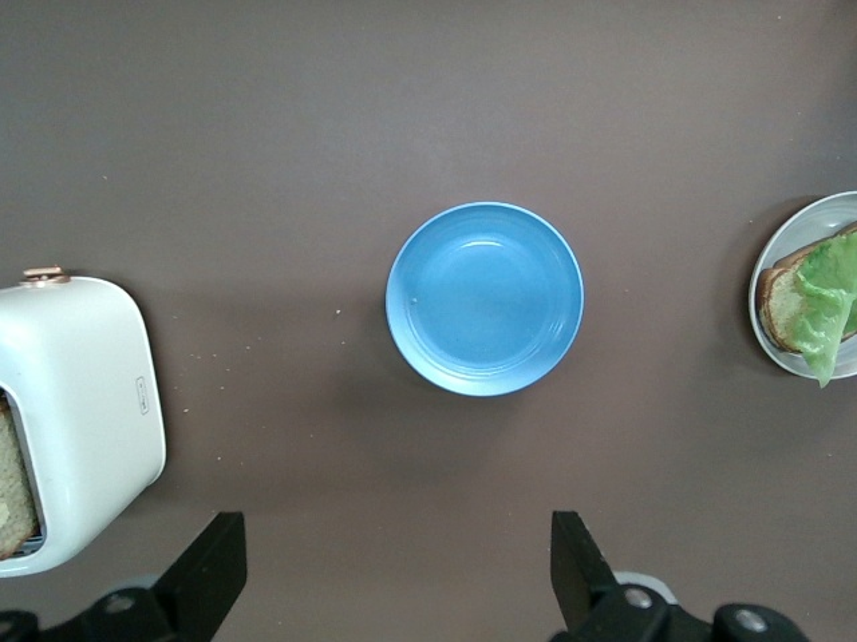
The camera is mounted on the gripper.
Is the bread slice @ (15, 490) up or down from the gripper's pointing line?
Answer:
Down
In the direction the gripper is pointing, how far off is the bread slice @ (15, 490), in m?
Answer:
0.216 m
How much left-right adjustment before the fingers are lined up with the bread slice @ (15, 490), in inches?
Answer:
Left: 12.0 in
